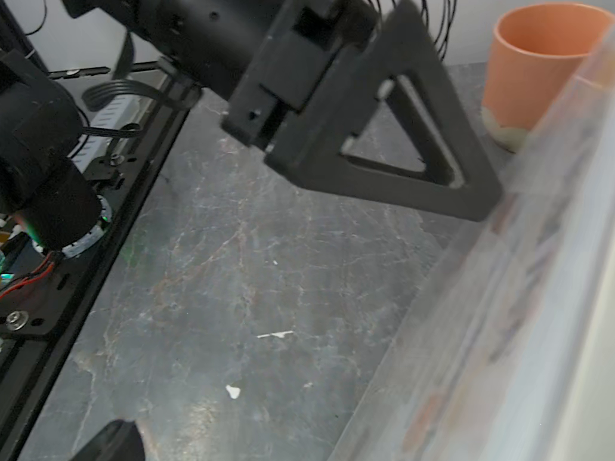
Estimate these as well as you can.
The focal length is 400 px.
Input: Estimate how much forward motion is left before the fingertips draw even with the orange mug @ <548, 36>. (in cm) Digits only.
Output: 30.9
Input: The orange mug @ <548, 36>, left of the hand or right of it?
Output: right
